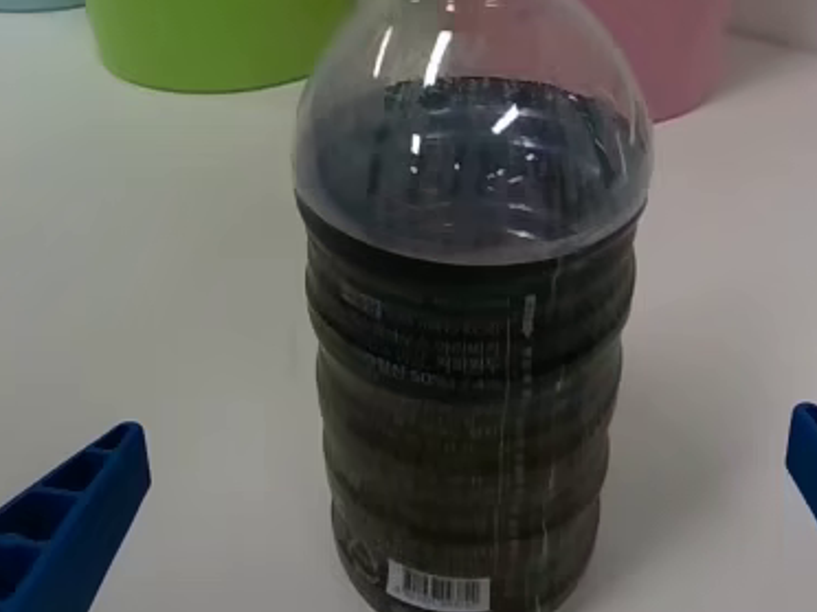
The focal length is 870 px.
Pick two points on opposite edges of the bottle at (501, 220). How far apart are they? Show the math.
Physical size ≈ 6.0 cm
Edges: (304, 220), (638, 220)
Apparent size = 638 − 304 = 334 px
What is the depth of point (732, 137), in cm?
42.5
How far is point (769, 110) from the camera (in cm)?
45.2
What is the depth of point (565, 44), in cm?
14.6
